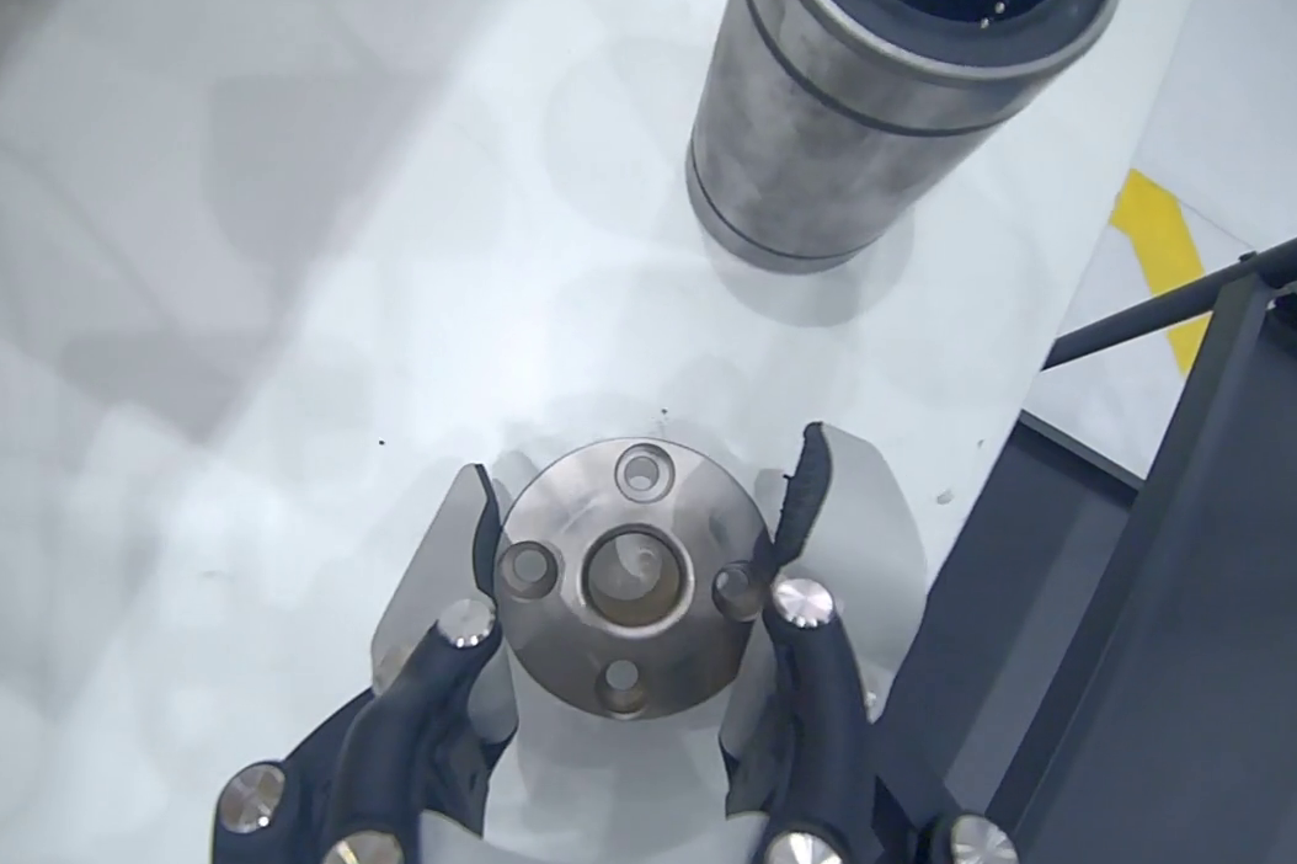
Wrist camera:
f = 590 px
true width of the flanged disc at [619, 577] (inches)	2
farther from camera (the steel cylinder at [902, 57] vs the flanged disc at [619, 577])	flanged disc
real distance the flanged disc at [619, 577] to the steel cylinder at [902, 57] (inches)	4
